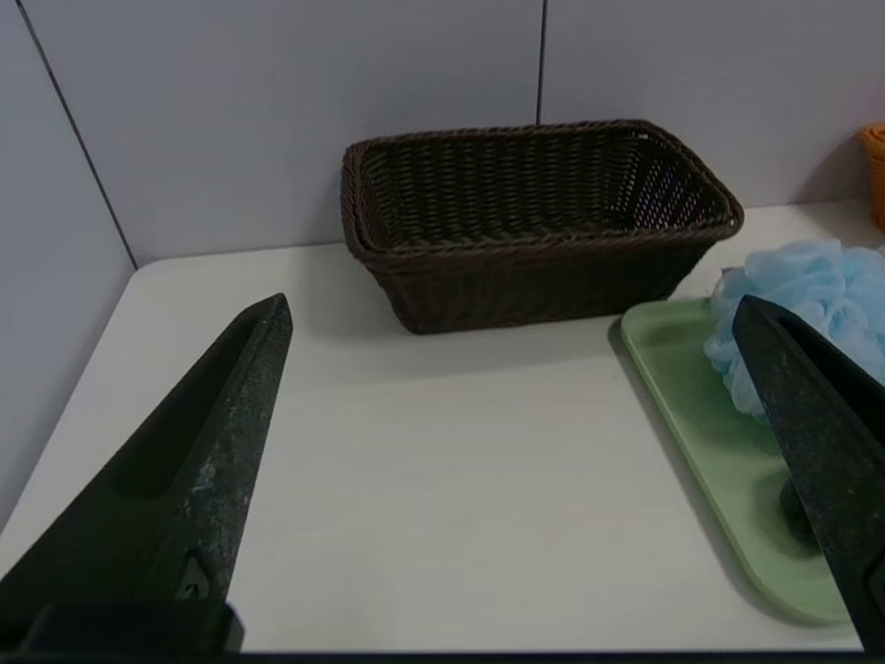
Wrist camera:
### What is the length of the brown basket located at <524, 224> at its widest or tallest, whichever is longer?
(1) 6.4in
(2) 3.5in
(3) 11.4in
3

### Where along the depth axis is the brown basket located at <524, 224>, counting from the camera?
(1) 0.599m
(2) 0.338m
1

